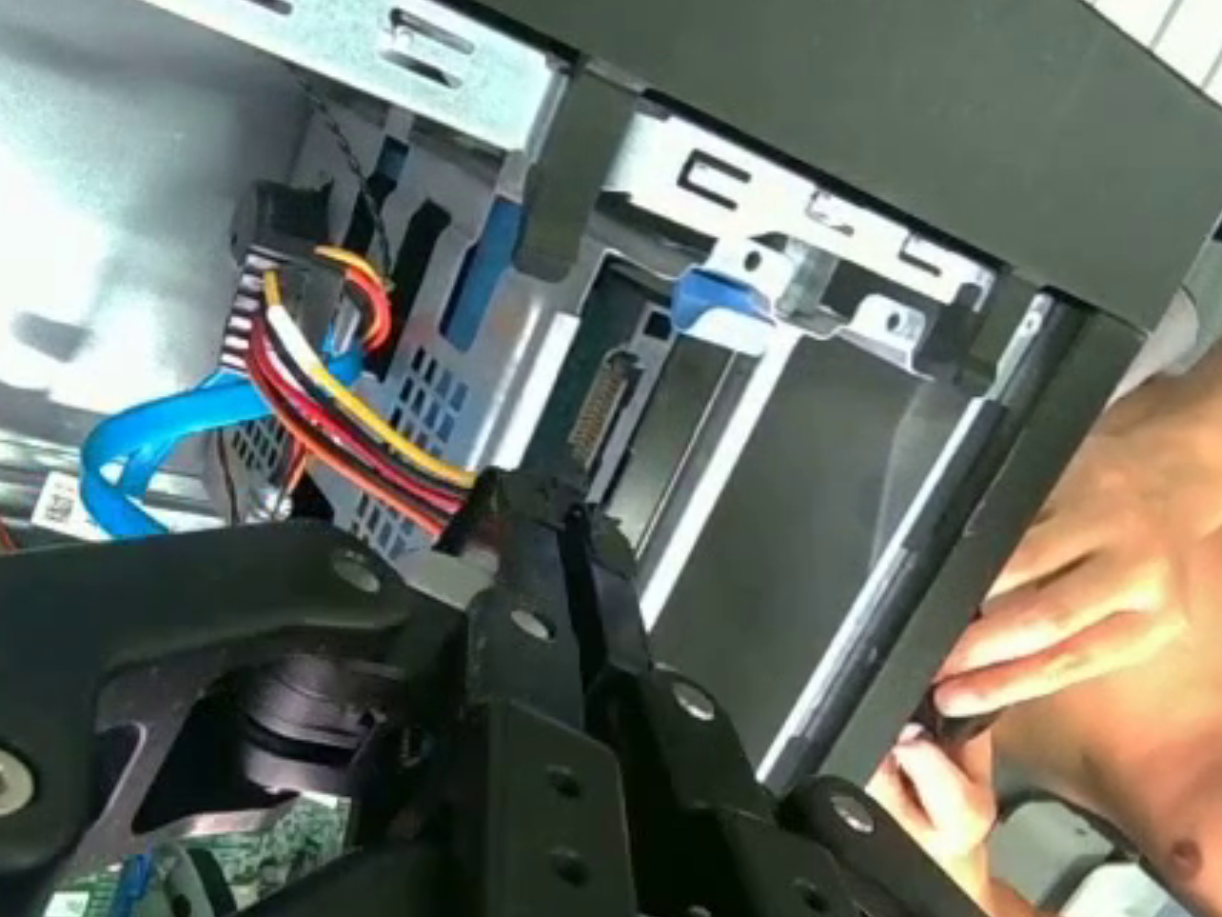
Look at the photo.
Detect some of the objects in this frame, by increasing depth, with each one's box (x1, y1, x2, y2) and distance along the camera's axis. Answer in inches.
perforated white metal bracket: [605, 114, 994, 303]; 6.0 in
orange cable: [248, 329, 443, 537]; 6.5 in
orange cable: [314, 246, 394, 351]; 8.4 in

